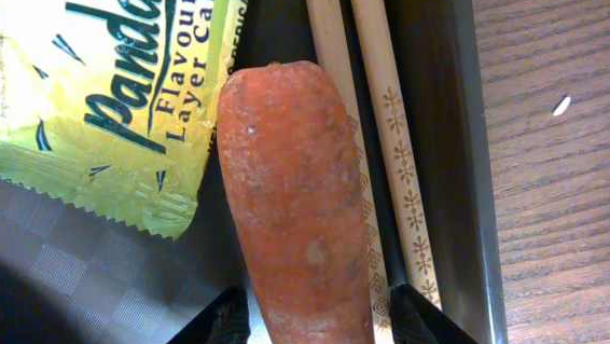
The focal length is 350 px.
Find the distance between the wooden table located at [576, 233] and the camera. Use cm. 10 centimetres
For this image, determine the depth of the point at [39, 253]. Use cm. 10 centimetres
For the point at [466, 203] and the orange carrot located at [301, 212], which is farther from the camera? the point at [466, 203]
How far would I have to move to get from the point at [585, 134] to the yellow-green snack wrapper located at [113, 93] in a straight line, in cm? 12 centimetres
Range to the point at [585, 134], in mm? 94 millimetres
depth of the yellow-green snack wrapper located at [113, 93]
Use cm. 8 centimetres
